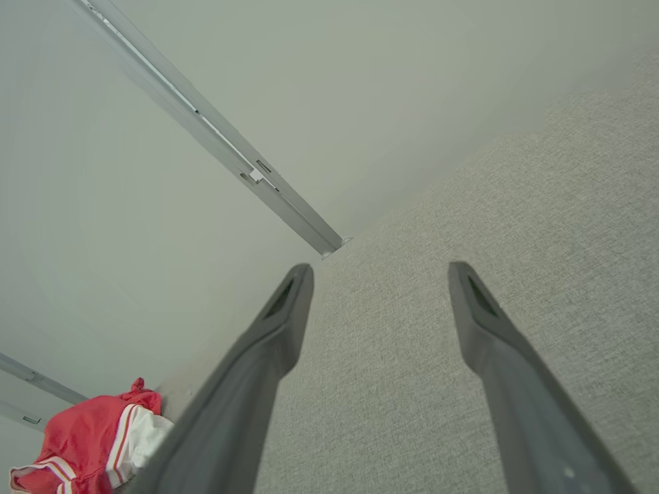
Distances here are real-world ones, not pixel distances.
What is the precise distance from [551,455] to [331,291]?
1.157 feet

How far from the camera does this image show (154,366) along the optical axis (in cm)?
111.4

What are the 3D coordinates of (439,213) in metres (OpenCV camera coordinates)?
(0.121, -0.036, 0.360)

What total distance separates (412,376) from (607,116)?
0.293 m

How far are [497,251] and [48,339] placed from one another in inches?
50.34

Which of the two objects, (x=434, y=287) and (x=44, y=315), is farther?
(x=44, y=315)

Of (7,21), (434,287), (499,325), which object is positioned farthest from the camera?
(7,21)

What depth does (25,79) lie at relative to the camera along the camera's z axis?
2.188ft

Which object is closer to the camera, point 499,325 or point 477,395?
point 499,325

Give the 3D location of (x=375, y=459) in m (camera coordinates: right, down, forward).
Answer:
(0.031, 0.139, 0.218)

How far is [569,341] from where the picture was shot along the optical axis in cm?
17.9

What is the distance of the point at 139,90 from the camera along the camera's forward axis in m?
0.673

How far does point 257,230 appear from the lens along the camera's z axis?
32.69 inches

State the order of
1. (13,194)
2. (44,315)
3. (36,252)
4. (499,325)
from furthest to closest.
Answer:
(44,315) > (36,252) > (13,194) > (499,325)

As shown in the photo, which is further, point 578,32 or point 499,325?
point 578,32

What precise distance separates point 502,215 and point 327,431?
0.759ft

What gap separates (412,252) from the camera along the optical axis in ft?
1.118

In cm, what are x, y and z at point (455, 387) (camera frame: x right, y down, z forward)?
(8.2, 9.1, 21.1)

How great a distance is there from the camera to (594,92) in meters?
0.327

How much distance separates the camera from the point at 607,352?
0.163 m

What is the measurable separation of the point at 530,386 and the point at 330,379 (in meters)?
0.250

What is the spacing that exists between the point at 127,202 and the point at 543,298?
33.51 inches

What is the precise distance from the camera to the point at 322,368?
31.4 centimetres
